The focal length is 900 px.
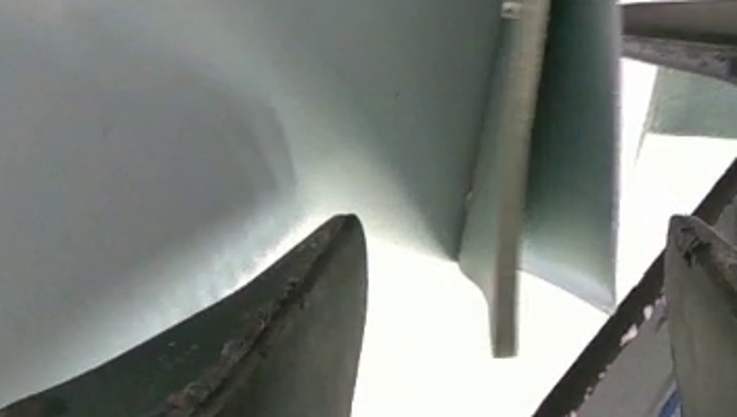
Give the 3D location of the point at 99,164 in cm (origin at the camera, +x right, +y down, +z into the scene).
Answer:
(-3.5, -0.6, 12.8)

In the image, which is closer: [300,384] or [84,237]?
[300,384]

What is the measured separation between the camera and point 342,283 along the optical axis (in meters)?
0.129

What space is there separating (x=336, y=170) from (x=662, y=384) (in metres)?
0.224

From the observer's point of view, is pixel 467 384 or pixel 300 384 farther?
pixel 467 384

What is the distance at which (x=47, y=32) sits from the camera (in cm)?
11.7

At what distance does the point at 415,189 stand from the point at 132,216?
67 millimetres

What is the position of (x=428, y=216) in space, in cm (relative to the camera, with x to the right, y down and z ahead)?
(1.3, 0.2, 19.2)

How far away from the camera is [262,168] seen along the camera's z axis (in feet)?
0.496

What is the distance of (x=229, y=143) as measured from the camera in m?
0.145

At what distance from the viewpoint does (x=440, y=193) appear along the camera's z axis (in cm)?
19.4

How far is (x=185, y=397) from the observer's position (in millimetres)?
82

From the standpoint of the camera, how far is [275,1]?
0.144m

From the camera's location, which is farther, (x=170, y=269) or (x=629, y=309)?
(x=629, y=309)

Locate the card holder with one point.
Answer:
[581,124]

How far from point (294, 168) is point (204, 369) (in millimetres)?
71

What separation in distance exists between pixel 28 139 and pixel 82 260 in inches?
0.76

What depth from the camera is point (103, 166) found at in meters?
0.129
